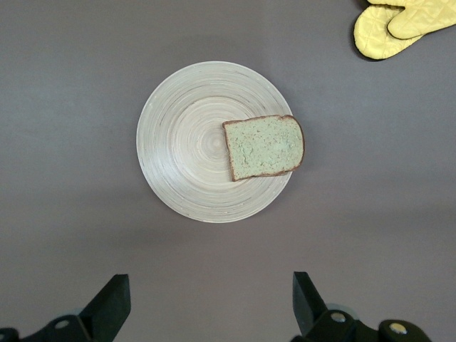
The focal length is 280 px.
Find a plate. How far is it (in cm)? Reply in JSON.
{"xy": [181, 146], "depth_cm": 54.7}
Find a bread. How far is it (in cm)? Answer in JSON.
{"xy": [265, 145], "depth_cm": 51.0}
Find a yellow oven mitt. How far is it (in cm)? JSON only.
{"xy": [423, 17], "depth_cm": 49.6}
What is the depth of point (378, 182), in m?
0.559
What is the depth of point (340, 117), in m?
0.547
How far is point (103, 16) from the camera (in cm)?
52.3
